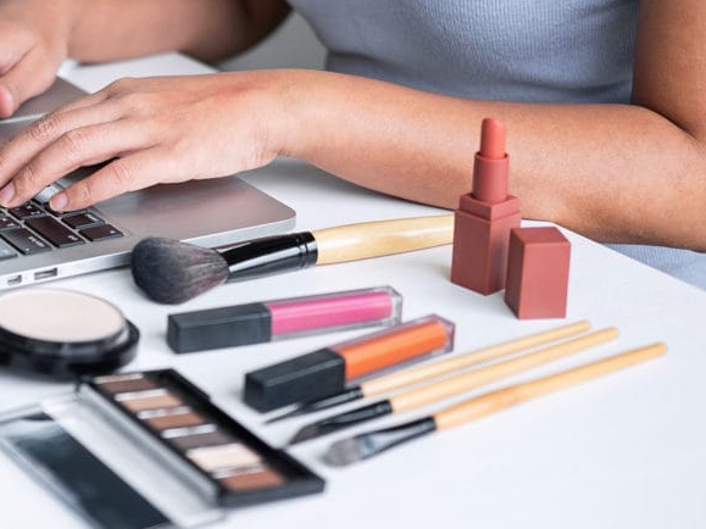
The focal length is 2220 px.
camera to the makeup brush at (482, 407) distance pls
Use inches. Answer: Its depth is about 37.8 inches.
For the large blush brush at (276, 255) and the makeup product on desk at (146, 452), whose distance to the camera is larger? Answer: That would be the large blush brush.
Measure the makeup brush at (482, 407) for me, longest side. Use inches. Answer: around 6.1 inches
